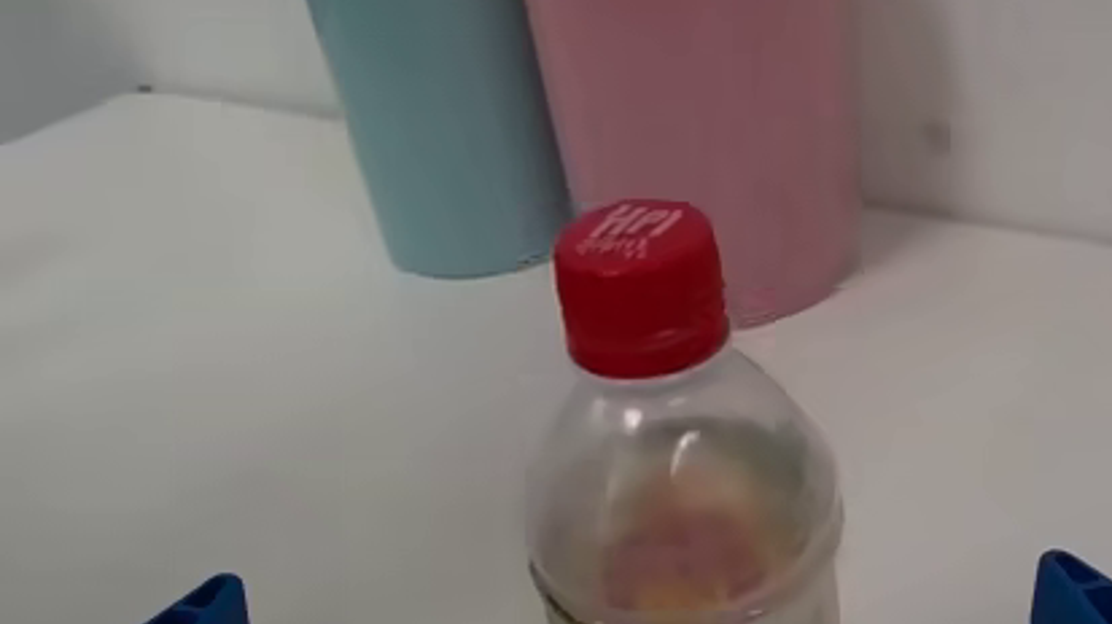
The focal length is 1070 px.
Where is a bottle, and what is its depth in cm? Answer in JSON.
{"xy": [693, 614], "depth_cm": 20.0}
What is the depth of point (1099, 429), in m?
0.434
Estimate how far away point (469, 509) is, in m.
0.452
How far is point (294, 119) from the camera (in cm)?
94.5
